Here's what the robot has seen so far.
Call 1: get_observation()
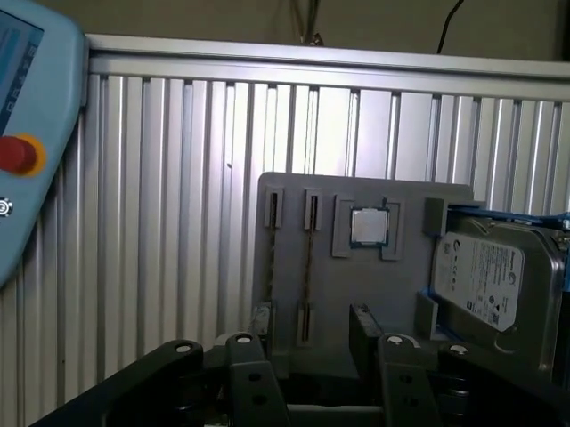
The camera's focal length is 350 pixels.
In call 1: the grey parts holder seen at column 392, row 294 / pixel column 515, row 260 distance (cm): 13.5
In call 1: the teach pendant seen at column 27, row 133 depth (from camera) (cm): 30.2
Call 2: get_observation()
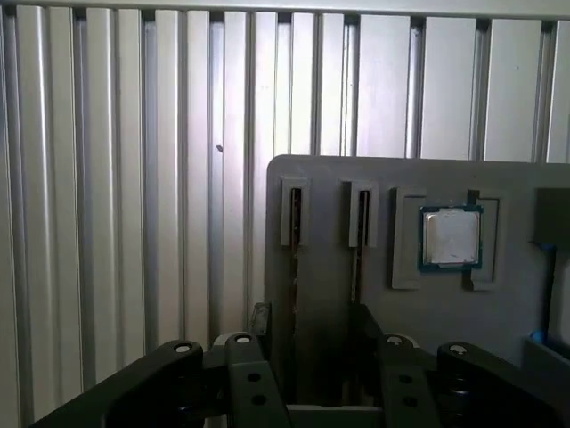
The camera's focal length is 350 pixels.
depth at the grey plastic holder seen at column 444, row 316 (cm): 21.3
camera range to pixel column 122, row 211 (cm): 21.3
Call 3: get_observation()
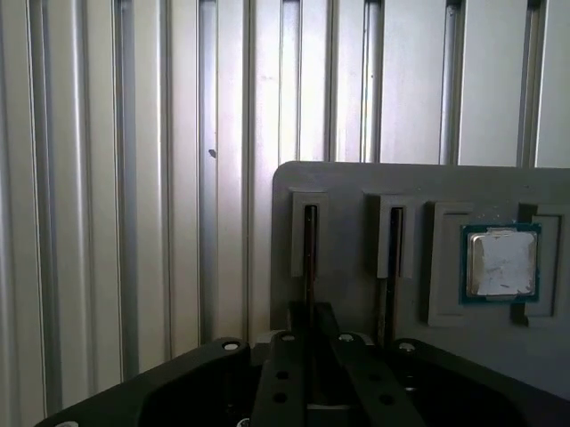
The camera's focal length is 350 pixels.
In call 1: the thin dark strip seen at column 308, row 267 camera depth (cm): 33.8
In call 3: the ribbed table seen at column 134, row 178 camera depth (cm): 17.2
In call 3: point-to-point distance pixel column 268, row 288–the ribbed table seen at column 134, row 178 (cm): 8.5
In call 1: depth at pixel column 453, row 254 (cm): 29.8
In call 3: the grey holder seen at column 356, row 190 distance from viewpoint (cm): 16.4
